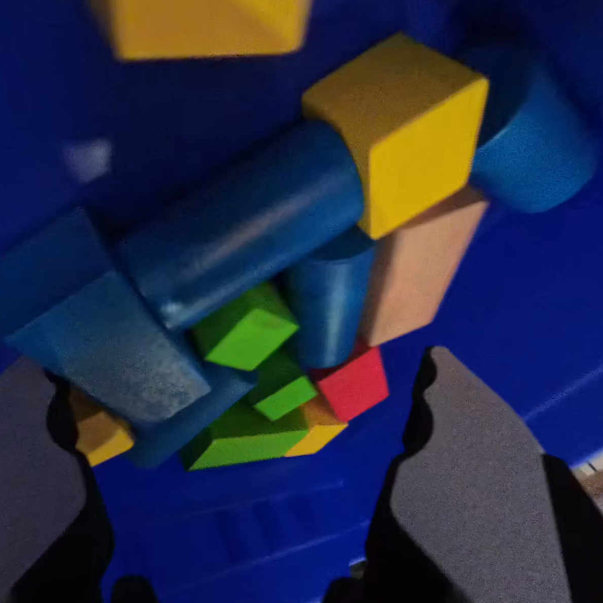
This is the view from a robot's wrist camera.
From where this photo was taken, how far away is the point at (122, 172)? roughly 4.0 inches
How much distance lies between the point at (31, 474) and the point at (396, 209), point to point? roughly 4.0 inches
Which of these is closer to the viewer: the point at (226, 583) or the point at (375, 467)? the point at (226, 583)
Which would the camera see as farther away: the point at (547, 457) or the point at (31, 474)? the point at (547, 457)
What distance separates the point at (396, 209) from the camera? roughly 4.4 inches
